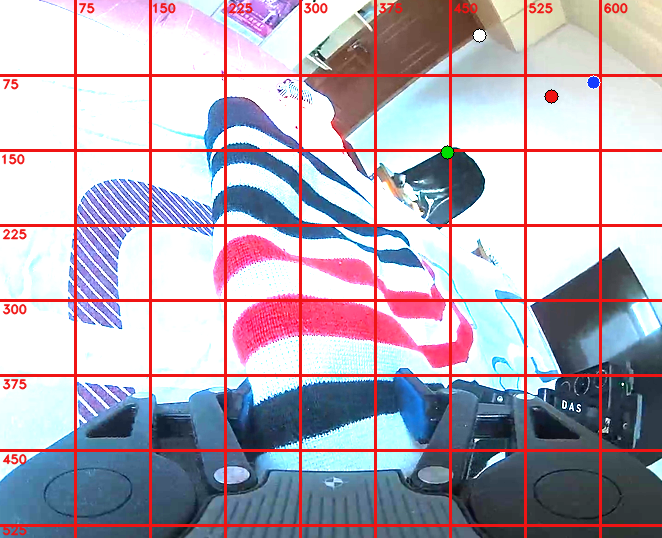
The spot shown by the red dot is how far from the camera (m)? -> 2.22
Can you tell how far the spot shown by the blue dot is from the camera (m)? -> 1.96
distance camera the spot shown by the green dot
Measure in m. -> 2.66
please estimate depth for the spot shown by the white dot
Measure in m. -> 2.73
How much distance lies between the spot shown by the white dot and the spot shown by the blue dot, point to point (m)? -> 1.31
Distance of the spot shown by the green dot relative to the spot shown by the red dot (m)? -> 1.10
